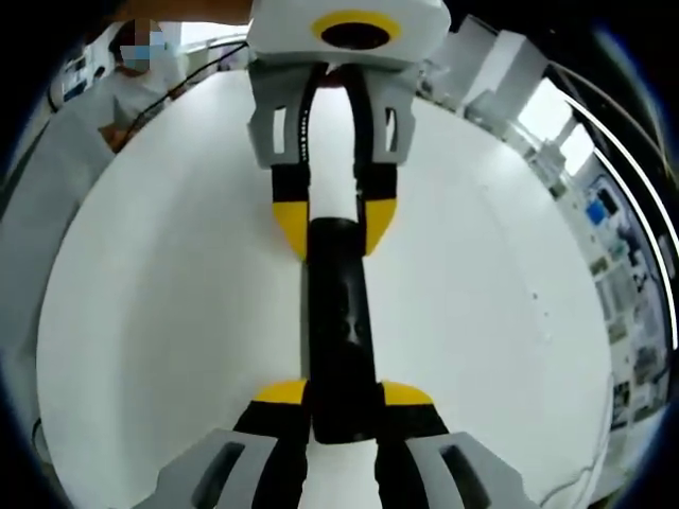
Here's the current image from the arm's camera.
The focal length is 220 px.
Prompt: What is the distance between the camera and pixel column 364, row 211? Answer in a sentence.
Response: Seen from the camera, pixel column 364, row 211 lies at a depth of 13.9 centimetres.

Prompt: Judging from the image, how far is pixel column 364, row 211 from pixel column 216, row 147? Answer in a sentence.
Response: The estimated distance from pixel column 216, row 147 to pixel column 364, row 211 is 21.7 centimetres.

Prompt: How far apart are pixel column 393, row 296 and pixel column 375, row 124 in real space, point to point? Answer in a sentence.
Response: The vector from pixel column 393, row 296 to pixel column 375, row 124 has a length of 12.9 centimetres.

Prompt: Tell me the distance between the camera and pixel column 504, row 345. Answer in a sentence.
Response: The photo places pixel column 504, row 345 at a depth of 18.4 centimetres.

Prompt: Let me check the distance from pixel column 468, row 264 to pixel column 486, row 318. Answer in a sentence.
Response: The direct distance between pixel column 468, row 264 and pixel column 486, row 318 works out to 6.3 centimetres.

Prompt: hey which is further back, pixel column 375, row 124 or pixel column 393, row 296
Answer in a sentence.
Response: In this photo, of pixel column 375, row 124 and pixel column 393, row 296, the more distant one is pixel column 393, row 296.

Prompt: So how far away from us is pixel column 216, row 147 in this picture? Answer in a sentence.
Response: Pixel column 216, row 147 lies at roughly 21.5 centimetres from the camera.

Prompt: please estimate depth for pixel column 468, row 264
Answer in a sentence.
Response: Pixel column 468, row 264 lies at roughly 21.9 centimetres from the camera.

